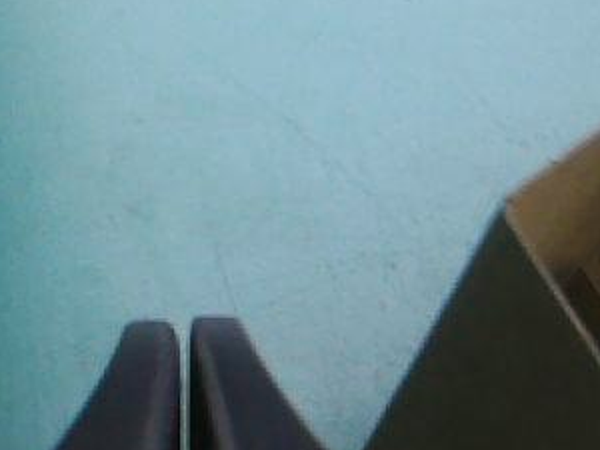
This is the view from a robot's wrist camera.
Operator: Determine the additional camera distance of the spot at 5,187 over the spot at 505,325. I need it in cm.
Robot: 19.5 cm more distance.
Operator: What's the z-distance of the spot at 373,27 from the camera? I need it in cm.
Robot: Somewhere near 52.2 cm.
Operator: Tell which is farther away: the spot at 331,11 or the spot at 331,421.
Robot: The spot at 331,11 sits farther back.
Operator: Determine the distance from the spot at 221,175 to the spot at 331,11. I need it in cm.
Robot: I'd say 12.1 cm.
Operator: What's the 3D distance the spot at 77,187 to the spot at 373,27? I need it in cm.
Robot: roughly 18.2 cm
